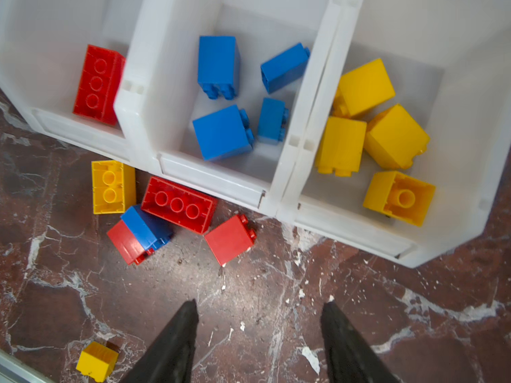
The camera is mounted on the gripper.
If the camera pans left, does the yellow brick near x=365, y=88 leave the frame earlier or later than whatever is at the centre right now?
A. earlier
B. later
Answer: A
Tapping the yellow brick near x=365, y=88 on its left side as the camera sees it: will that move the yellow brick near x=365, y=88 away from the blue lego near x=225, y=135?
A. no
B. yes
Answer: B
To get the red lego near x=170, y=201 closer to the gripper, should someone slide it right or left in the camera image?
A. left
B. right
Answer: B
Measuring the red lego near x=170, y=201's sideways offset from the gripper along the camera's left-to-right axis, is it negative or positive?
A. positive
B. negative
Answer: B
